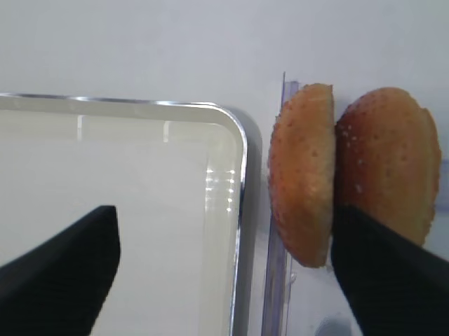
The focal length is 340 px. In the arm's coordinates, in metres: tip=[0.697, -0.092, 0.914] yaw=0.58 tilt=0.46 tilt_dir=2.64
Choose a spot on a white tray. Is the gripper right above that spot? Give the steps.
White tray: at (235, 211)
Spot straight below the gripper: (262, 196)
Gap right in the image: about -0.020 m
Gap up in the image: about -0.011 m
Image right, in the arm's axes = (cos(yaw), sin(yaw)) = (cos(0.58), sin(0.58)) = (0.836, 0.548)
Image up, in the arm's axes = (-sin(yaw), cos(yaw)) = (-0.548, 0.836)
Move = gap right * image right + gap up * image up = -0.020 * (0.836, 0.548) + (-0.011) * (-0.548, 0.836) = (-0.011, -0.020) m
New position = tip + move = (0.697, -0.092) + (-0.011, -0.020) = (0.686, -0.112) m
Distance to move = sqrt((-0.011)^2 + (-0.020)^2) = 0.023 m
Lined up (within 0.02 m)? 0.023 >= 0.02, so no
